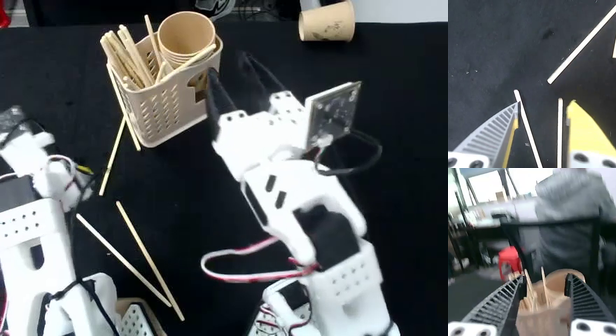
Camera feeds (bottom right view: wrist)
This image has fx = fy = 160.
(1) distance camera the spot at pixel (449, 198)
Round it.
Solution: About 2.7 m.
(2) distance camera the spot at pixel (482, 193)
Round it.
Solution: About 2.6 m.
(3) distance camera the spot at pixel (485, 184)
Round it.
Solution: About 2.5 m.
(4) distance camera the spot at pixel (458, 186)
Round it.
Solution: About 2.6 m.
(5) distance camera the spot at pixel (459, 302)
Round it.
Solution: About 0.6 m.
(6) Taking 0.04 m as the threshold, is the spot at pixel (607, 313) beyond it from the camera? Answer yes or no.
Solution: Yes.
